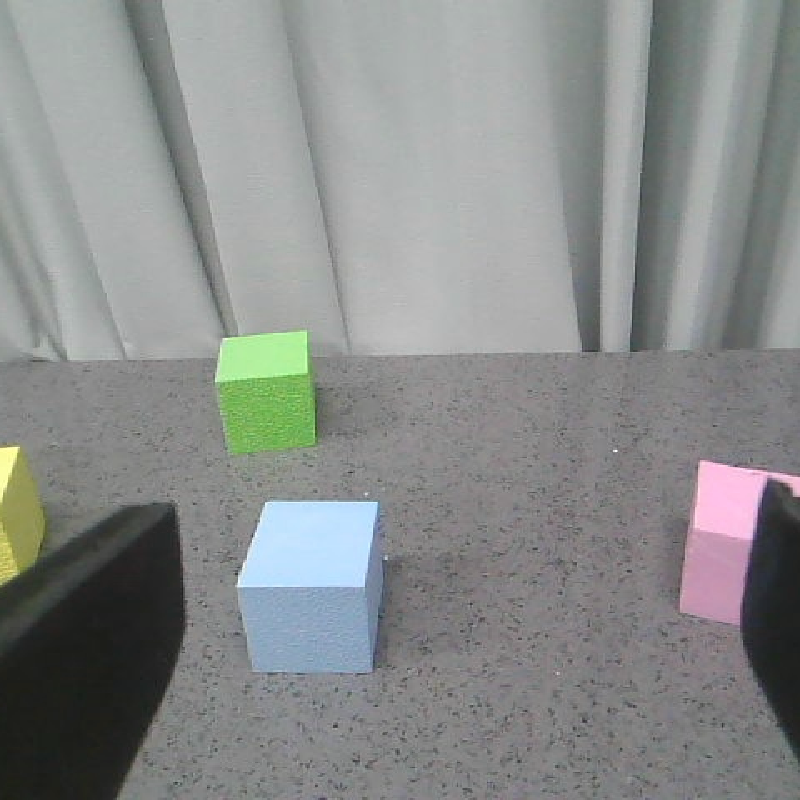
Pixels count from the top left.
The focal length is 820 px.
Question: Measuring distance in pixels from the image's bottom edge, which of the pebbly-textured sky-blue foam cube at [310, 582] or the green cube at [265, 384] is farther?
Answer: the green cube

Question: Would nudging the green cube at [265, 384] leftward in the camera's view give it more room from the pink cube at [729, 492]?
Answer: yes

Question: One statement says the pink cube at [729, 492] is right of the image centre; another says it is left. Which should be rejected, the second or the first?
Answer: the second

